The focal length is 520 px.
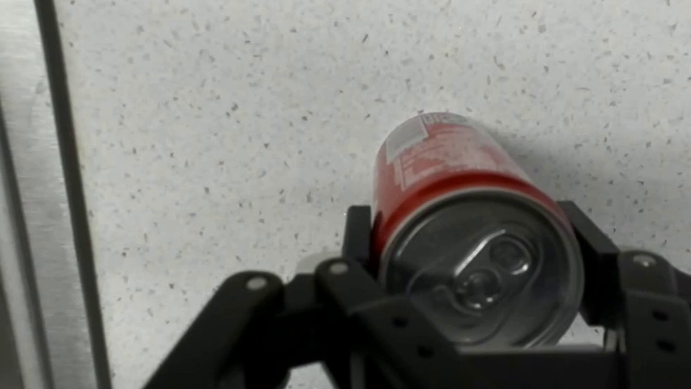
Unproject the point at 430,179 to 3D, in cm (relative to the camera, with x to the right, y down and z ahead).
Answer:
(2.4, -0.4, 14.4)

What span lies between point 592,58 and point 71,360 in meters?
0.29

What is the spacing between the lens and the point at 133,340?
0.28m

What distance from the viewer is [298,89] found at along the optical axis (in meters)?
0.23

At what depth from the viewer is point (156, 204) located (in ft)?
0.83

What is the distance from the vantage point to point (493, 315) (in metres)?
0.14

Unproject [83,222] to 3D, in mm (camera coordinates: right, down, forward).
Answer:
(-126, 13, 257)

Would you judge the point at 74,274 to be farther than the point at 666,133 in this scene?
Yes

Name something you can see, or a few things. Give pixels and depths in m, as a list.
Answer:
- lid (482,266): 0.139 m

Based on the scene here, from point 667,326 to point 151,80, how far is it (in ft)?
0.71

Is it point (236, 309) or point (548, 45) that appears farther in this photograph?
point (548, 45)

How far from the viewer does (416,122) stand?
0.22m

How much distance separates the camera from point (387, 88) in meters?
0.23

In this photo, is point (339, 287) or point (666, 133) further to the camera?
point (666, 133)

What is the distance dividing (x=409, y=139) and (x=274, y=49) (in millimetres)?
76

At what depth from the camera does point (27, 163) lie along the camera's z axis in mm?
246

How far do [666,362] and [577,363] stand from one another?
0.01 metres

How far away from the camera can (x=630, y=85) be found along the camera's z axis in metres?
0.22
